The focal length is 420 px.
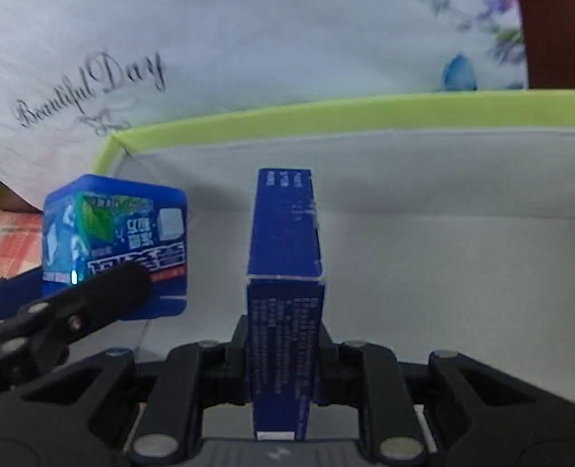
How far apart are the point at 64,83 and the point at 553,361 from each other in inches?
13.79

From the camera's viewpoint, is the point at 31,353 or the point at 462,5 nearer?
the point at 31,353

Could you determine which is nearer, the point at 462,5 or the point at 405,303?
the point at 462,5

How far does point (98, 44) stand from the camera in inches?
8.64

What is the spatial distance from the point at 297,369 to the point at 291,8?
6.28 inches

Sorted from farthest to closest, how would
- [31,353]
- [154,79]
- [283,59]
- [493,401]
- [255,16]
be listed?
[154,79], [283,59], [255,16], [31,353], [493,401]

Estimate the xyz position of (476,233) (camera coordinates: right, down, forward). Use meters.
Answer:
(0.111, 0.000, 0.227)

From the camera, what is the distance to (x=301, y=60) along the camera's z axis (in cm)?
20.4

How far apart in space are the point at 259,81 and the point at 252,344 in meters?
0.169

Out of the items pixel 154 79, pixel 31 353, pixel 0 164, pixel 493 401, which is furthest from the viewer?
pixel 0 164

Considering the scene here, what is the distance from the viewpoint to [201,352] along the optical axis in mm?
94

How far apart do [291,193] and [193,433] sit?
0.071 metres

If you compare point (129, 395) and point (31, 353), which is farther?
point (31, 353)

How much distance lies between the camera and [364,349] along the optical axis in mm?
96

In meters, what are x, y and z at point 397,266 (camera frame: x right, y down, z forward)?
(0.065, 0.020, 0.239)

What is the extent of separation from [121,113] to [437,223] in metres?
0.226

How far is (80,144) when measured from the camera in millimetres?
319

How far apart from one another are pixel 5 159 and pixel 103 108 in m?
0.202

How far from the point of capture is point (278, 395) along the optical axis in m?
0.107

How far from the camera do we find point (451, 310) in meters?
0.213

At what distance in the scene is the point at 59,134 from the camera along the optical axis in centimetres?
31.2

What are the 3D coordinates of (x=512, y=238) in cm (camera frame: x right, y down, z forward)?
(13.0, 0.3, 21.6)

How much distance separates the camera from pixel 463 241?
0.751 ft
